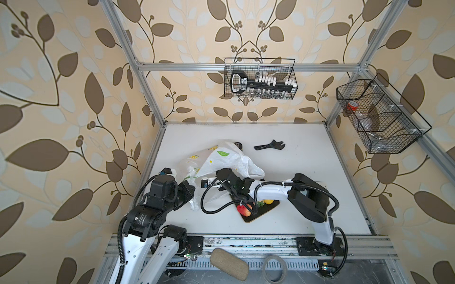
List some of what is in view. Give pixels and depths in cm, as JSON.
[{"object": "clear bottle red cap", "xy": [373, 136], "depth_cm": 73.3}, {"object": "beige sponge block", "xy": [224, 260], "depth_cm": 68.9}, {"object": "grey tape roll", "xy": [283, 264], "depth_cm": 72.2}, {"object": "black socket set holder", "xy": [240, 82], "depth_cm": 85.6}, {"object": "black adjustable wrench", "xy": [279, 145], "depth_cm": 109.5}]
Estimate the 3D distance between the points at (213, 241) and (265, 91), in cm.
75.3
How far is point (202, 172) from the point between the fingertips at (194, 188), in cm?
7.6
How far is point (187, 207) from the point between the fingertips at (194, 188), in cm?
8.3
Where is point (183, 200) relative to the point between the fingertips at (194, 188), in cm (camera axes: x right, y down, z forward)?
-1.1, 1.3, -10.8
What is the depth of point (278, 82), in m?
0.837
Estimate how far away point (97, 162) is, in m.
0.713
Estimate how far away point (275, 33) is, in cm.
82.6
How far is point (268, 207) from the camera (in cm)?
84.2
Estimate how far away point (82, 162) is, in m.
0.634
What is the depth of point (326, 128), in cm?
122.0
